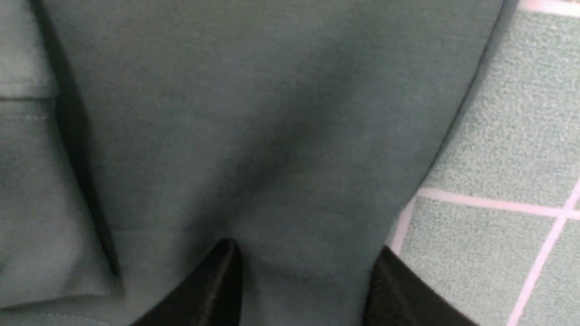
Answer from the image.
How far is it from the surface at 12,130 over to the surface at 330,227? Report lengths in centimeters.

8.1

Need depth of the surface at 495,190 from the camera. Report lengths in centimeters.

11.0

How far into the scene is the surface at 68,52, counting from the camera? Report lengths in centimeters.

9.6

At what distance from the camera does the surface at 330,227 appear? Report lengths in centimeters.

10.9

